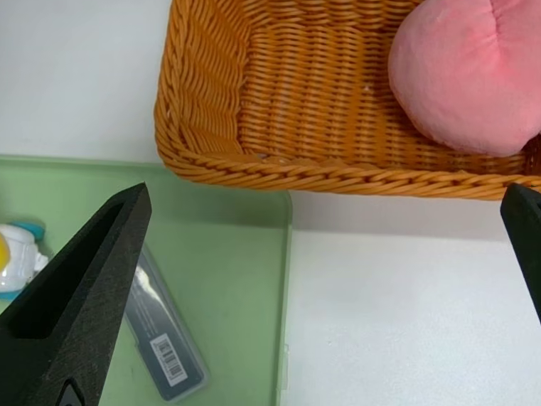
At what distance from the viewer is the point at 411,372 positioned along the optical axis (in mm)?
318

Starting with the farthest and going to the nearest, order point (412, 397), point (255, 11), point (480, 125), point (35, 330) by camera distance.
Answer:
point (255, 11) > point (412, 397) > point (480, 125) > point (35, 330)

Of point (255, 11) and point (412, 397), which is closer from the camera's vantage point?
point (412, 397)

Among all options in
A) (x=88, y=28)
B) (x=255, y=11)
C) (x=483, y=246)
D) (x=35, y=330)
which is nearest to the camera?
(x=35, y=330)

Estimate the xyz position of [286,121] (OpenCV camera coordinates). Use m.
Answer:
(0.013, -0.063, 0.359)

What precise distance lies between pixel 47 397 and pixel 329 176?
215mm

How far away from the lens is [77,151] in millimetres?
379

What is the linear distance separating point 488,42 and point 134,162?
0.863ft

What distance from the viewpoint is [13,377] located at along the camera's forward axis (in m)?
0.065

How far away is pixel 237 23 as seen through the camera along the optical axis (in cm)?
36.5

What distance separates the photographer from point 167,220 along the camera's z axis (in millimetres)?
358

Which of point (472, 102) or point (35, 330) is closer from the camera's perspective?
point (35, 330)

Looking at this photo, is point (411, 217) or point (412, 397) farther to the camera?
point (411, 217)

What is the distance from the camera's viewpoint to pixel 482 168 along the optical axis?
0.337 metres

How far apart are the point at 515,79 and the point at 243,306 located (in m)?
0.231

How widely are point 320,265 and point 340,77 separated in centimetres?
15.0

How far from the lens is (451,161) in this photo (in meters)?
0.343

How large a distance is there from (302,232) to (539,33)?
0.199 metres

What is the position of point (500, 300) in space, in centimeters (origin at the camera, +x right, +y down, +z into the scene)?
(16.7, 7.1, 32.7)

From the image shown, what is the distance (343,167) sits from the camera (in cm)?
26.8

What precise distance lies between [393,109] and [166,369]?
0.253 metres

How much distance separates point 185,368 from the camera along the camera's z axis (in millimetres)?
314

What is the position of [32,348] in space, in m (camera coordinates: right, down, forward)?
(-0.036, 0.022, 0.071)
